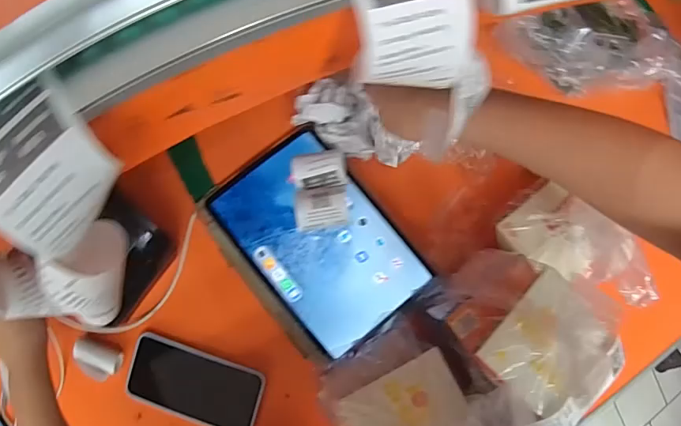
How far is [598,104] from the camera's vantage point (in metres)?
0.653

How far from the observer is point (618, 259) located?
53.5cm

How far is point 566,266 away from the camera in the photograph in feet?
1.703

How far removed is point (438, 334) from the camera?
0.451 metres

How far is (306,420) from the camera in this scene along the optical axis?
51.5 centimetres

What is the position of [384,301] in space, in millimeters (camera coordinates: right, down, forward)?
(50, 101, 547)

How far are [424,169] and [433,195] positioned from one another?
3.6cm

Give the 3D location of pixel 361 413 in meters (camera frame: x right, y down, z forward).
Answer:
(0.017, 0.181, 0.415)

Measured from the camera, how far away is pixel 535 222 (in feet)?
1.742

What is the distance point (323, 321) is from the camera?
1.765 ft

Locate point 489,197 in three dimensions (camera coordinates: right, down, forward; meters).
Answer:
(0.182, -0.022, 0.581)

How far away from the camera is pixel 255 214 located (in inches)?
22.40

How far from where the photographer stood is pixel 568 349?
0.381m
